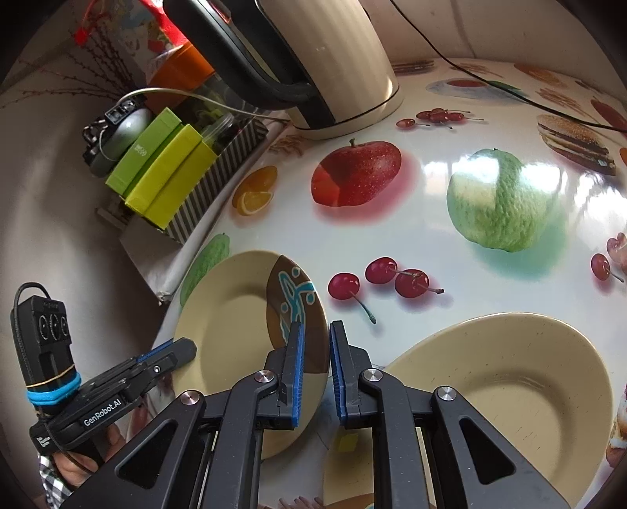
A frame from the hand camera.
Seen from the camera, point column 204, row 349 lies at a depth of 0.17 metres.
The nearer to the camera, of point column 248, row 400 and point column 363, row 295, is point column 248, row 400.
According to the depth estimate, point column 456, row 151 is 0.15 metres from the camera.
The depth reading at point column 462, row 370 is 0.08 metres.
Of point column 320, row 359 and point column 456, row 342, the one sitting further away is point column 320, row 359.
